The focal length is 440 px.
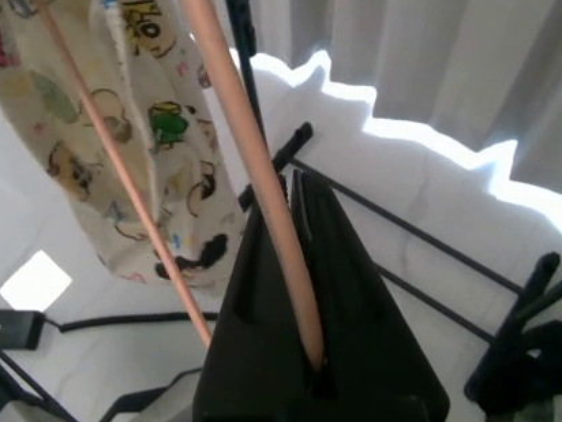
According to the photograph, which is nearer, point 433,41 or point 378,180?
point 433,41

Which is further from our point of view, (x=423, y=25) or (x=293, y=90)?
(x=293, y=90)

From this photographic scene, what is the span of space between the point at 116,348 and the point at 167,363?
0.140 metres

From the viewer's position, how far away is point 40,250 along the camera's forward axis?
1.214 metres

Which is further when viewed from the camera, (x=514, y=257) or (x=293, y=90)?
(x=293, y=90)

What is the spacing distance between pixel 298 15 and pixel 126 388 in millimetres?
1104

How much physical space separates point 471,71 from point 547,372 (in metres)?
0.720

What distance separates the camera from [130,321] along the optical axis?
1.103 m

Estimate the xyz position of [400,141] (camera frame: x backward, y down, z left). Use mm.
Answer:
(-1282, -201, -341)

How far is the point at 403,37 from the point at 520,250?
59.8cm

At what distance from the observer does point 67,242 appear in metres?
1.214

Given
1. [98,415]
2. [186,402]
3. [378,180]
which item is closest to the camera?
[186,402]

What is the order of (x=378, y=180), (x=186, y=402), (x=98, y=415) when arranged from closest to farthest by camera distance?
1. (x=186, y=402)
2. (x=98, y=415)
3. (x=378, y=180)

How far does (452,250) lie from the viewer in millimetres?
1127

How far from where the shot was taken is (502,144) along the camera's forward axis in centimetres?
117.8

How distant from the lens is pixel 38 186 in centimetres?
130.0

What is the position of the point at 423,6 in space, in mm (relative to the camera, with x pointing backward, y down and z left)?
(-1001, -465, -323)

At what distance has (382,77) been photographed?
1205 mm

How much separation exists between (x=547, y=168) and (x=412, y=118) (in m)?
0.357

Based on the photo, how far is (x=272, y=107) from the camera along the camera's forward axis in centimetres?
138.0

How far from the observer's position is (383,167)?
4.108ft

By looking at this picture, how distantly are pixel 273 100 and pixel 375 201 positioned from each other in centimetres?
46.4

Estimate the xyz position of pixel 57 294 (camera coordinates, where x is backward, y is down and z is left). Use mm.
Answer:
(-1154, 225, 603)
